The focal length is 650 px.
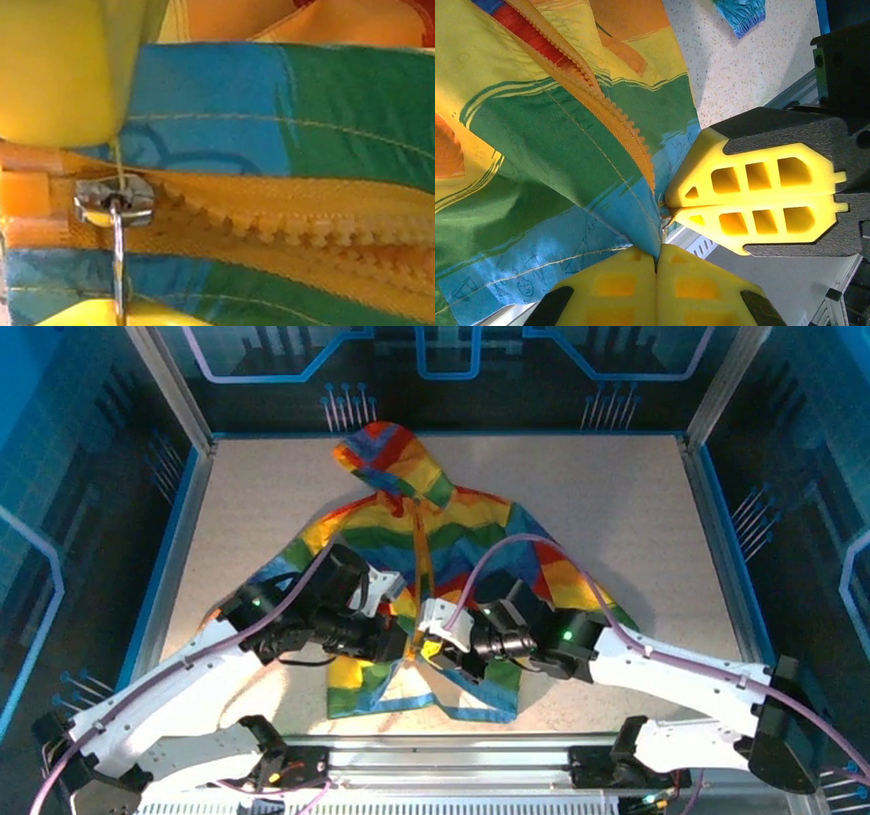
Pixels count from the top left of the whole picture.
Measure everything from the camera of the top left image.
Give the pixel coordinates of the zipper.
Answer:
[328, 231]

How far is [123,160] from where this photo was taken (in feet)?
0.310

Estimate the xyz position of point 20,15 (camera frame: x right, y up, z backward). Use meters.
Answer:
(-0.018, 0.013, -0.055)

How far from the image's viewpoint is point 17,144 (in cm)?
8.8

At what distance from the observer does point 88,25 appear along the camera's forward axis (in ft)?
0.187

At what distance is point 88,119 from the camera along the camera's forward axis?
7.6 cm

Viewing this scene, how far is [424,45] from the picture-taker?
0.300m

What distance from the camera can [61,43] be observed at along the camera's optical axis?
60 mm

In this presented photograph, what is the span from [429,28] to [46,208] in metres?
0.244

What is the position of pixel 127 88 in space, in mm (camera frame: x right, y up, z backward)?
(-11, 9, -78)

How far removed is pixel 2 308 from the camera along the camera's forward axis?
0.861ft

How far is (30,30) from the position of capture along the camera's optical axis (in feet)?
0.188
